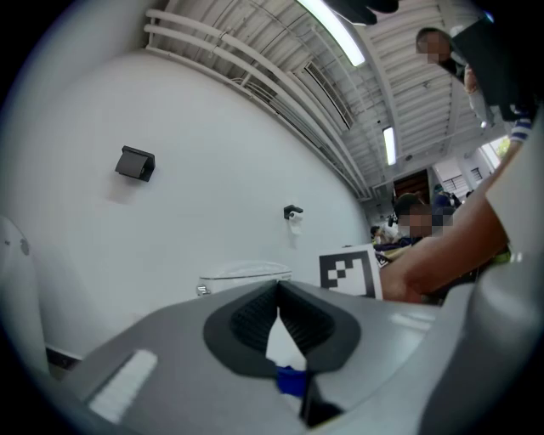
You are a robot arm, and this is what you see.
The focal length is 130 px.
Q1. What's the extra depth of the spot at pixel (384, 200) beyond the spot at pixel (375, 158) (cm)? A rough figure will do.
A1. The spot at pixel (384, 200) sits 166 centimeters further back.

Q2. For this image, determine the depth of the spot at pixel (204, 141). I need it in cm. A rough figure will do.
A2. 77 centimeters.

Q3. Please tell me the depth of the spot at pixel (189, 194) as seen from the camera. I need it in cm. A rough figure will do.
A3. Maybe 63 centimeters.

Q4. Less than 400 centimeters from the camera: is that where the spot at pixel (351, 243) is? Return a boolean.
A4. True

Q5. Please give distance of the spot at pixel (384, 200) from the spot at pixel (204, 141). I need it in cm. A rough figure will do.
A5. My estimate is 626 centimeters.

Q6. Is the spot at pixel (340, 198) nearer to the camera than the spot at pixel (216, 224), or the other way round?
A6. The spot at pixel (216, 224), I think.

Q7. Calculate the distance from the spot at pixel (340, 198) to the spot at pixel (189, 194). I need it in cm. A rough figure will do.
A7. Approximately 265 centimeters.

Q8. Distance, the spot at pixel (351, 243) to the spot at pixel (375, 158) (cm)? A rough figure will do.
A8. Approximately 241 centimeters.

